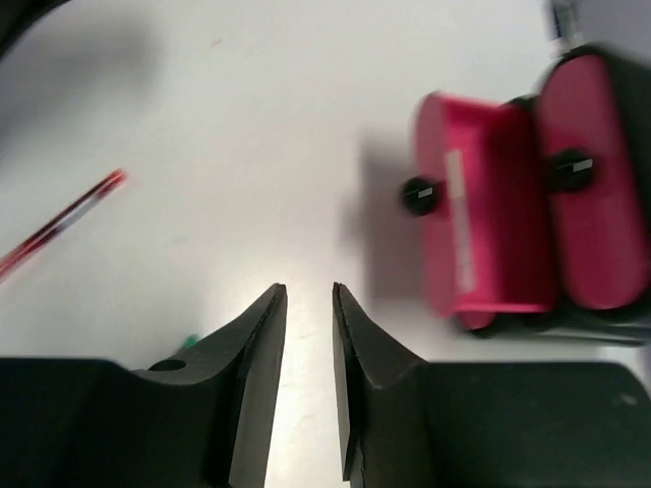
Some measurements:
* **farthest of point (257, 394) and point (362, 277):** Point (362, 277)
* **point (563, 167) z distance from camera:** 25.9 cm
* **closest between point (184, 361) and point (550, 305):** Point (184, 361)
